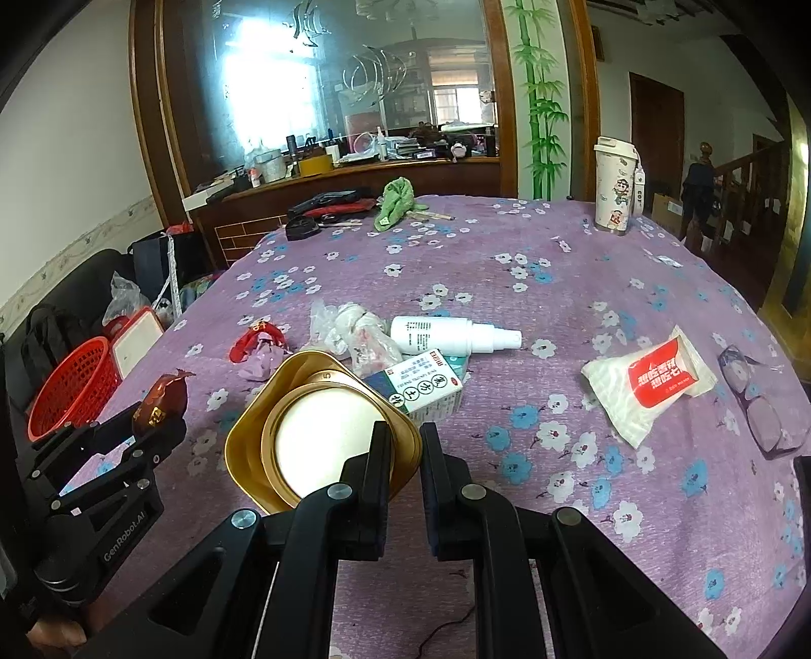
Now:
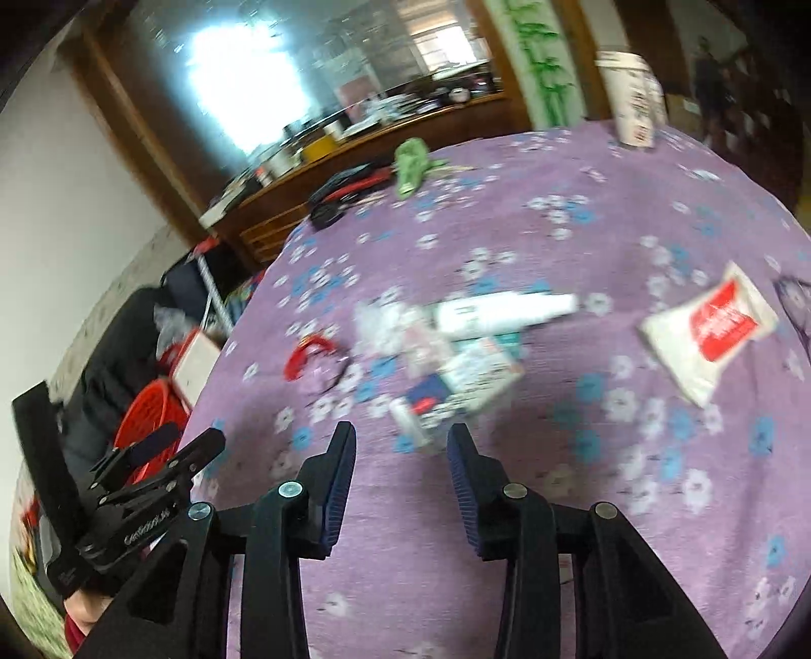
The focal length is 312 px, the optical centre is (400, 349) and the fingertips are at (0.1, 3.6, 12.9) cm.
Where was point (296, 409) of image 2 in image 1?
[231, 392]
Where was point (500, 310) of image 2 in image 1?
[450, 334]
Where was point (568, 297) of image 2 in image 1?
[519, 333]
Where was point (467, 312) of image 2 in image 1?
[420, 327]
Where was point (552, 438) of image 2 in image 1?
[483, 456]
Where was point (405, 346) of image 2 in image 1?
[354, 346]
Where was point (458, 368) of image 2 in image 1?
[403, 372]
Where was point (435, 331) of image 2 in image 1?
[386, 337]
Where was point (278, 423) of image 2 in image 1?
[210, 402]
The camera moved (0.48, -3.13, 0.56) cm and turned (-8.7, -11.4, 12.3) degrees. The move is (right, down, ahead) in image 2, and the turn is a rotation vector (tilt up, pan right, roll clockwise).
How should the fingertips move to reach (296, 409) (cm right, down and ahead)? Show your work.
Match in image 1: (231, 392)
Lens distortion: too large to triangulate
Estimated depth ≈ 27.9 cm
Right of the camera ≈ -9.8 cm
Down from the camera ≈ 5.7 cm
From the fingertips = (right, down, depth) − fingertips = (-9.8, 5.7, 27.9) − (0.1, 3.6, 12.9) = (-9.9, 2.1, 15.0) cm
Between the fingers? no
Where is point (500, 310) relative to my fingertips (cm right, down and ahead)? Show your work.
Match in image 1: (450, 334)
Lens distortion: small
With the camera's turn undone = (450, 334) rotated by (8.7, 11.4, -12.3) degrees = (508, 266)
Shift in y = 266 − 310 = -44 px
Pixels from centre = 266 − 349 = -83 px
Depth = (focal length × move down − pixels from centre × move ahead) ÷ shift = (312 × (-3.13) − (-83) × 0.56) ÷ (-44) = (-976.56 − (-46.48)) ÷ (-44) = -930.08 ÷ (-44) = 21.1 cm
Right of the camera ≈ 7.1 cm
Down from the camera ≈ -2.7 cm
From the fingertips = (right, down, depth) − fingertips = (7.1, -2.7, 21.1) − (0.1, 3.6, 12.9) = (7.0, -6.3, 8.2) cm
Between the fingers? no
